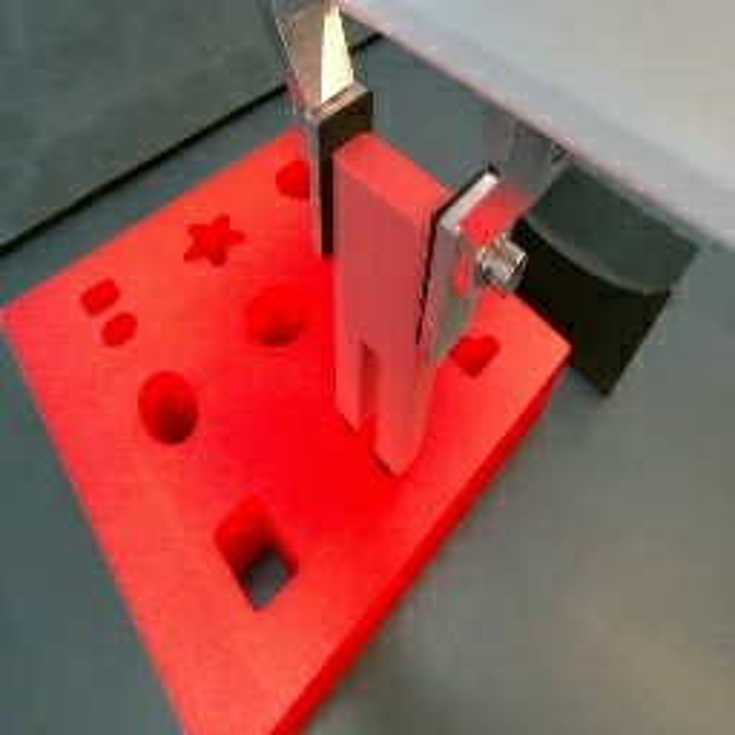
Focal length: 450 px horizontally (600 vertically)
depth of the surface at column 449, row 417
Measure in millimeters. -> Its depth is about 224 mm.
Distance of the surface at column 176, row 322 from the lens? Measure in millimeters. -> Its depth is about 248 mm.
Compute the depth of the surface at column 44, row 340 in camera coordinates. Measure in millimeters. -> Depth: 241 mm.
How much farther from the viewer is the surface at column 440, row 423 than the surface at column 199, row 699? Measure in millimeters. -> That's about 57 mm.
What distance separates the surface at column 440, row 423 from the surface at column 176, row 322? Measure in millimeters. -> Close to 149 mm.
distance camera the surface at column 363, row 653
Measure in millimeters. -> Looks like 219 mm.
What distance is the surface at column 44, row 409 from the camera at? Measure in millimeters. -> Roughly 221 mm from the viewpoint.
